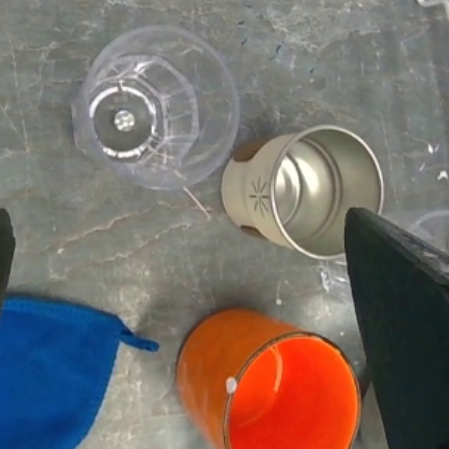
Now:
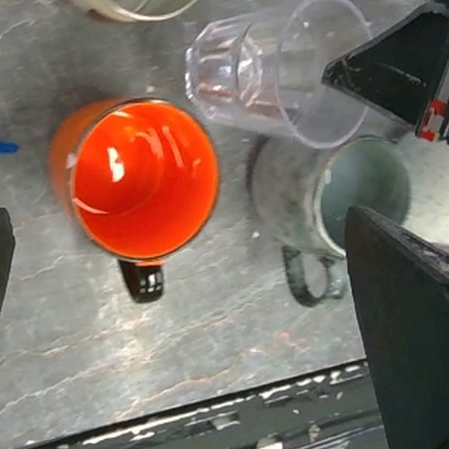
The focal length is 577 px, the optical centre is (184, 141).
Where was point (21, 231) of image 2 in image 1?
[137, 429]
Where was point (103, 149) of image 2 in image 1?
hidden
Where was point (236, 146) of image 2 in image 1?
hidden
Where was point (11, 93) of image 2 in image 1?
[156, 289]
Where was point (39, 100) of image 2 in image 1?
[179, 300]
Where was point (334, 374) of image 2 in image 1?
out of view
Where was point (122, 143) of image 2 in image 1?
hidden
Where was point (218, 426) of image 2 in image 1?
out of view
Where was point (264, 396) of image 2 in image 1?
out of view
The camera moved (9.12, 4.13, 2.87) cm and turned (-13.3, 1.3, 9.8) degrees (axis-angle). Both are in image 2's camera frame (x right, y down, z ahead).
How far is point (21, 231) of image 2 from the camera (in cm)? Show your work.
Same point in image 1: (137, 429)
Lens distortion: small
With the camera's turn undone = (137, 429) rotated by (13.3, -1.3, -9.8) degrees = (163, 282)
Shift in x = 163 − 21 = 142 px
Pixels from centre = 163 − 184 = -21 px
Depth = (focal length × move right − pixels from centre × move ahead) ÷ shift = (577 × 9.12 − (-21) × 2.87) ÷ 142 = (5262.24 − (-60.27)) ÷ 142 = 5322.51 ÷ 142 = 37.5 cm
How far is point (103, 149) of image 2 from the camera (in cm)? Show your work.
Same point in image 1: hidden, so can't triangulate
Depth ≈ 37.8 cm
